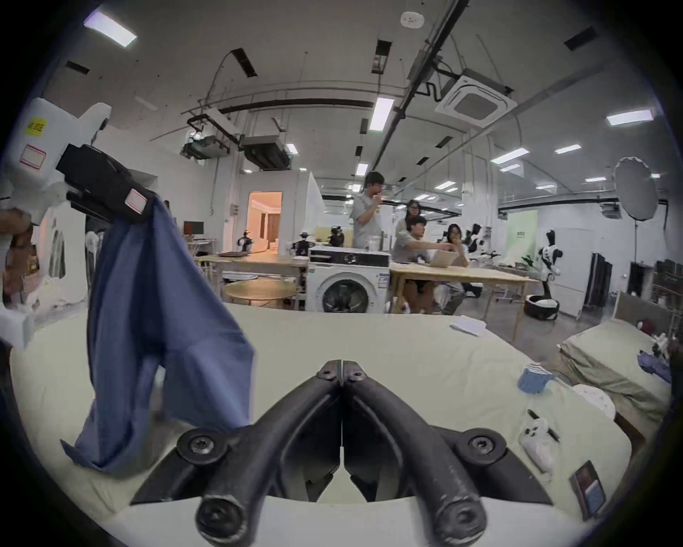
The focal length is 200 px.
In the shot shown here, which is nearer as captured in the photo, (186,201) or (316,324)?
(316,324)

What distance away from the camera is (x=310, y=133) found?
6.599 meters

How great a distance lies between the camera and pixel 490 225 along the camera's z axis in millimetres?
5307

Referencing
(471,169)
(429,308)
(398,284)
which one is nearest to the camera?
(398,284)

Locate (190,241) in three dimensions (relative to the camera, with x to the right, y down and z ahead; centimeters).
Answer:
(-377.3, -80.7, 411.1)

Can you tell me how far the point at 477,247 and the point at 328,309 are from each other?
142.13 inches

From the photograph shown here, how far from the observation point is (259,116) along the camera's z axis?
517.8 cm

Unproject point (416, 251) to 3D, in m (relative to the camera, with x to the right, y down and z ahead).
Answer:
(0.841, -0.252, 2.175)

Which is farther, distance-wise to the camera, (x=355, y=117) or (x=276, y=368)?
(x=355, y=117)

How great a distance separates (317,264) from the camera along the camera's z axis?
1.397 meters

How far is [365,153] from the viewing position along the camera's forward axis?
8.053 m

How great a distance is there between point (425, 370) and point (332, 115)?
294.50 inches

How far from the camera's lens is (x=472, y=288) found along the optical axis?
3.599 metres

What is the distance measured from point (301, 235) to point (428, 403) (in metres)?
2.713

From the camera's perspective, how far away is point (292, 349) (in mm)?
599

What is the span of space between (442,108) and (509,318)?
3563mm

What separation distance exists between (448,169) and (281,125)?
21.605ft

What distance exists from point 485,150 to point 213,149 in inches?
337.78

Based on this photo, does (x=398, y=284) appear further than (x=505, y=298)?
No

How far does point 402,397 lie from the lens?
406 millimetres

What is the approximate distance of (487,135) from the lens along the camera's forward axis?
4753mm

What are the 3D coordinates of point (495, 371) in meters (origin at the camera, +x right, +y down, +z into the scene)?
(0.484, 0.309, 0.466)

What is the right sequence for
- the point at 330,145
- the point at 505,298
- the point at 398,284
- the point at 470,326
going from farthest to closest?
1. the point at 330,145
2. the point at 505,298
3. the point at 398,284
4. the point at 470,326
